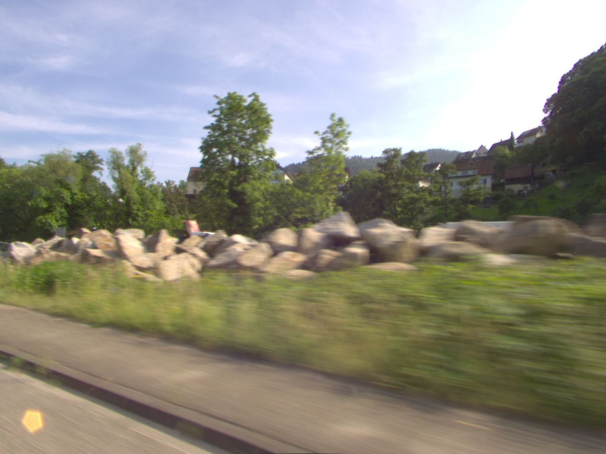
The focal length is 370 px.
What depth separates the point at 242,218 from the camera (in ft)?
102

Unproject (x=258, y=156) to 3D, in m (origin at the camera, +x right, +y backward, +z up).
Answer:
(-3.76, -31.76, 5.78)

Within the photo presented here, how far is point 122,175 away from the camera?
35.7 m

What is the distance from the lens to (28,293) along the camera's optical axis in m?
8.76

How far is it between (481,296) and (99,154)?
4685 centimetres

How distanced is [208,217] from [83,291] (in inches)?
1085

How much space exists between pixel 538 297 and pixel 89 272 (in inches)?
374

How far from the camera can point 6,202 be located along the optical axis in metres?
37.6

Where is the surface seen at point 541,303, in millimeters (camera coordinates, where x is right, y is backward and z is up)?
(2537, -3960, -789)

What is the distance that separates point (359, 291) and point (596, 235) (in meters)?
4.98

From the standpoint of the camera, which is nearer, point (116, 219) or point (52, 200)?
point (52, 200)

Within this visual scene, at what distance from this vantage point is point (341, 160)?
88.0ft

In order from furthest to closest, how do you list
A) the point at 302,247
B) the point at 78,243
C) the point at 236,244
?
the point at 78,243, the point at 236,244, the point at 302,247

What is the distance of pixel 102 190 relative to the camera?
39353 mm

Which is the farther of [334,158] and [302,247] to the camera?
[334,158]

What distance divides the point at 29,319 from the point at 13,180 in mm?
46659

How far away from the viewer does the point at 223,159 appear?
104 ft

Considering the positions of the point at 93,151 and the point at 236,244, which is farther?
the point at 93,151

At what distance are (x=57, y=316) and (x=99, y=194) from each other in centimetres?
3369

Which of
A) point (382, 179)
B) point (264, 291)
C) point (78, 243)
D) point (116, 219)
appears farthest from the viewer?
point (382, 179)

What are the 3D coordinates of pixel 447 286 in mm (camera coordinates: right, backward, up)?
(1905, -4891, -756)

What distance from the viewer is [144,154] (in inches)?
1527

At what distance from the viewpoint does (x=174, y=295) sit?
655cm
